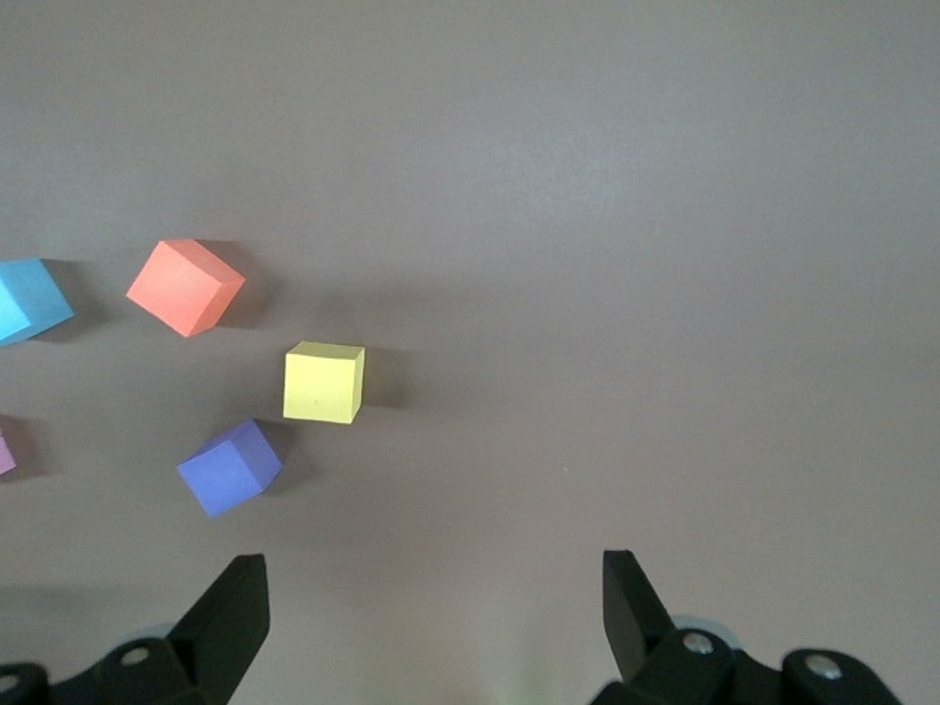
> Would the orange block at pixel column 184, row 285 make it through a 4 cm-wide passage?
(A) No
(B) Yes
(A)
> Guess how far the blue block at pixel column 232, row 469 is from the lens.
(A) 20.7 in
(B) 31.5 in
(A)
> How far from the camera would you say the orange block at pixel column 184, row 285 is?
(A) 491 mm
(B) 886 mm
(A)
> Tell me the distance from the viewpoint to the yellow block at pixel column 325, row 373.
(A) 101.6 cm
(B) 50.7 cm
(B)
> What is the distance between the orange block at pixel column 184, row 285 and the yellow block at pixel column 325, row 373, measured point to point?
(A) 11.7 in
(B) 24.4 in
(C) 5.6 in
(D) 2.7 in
(C)
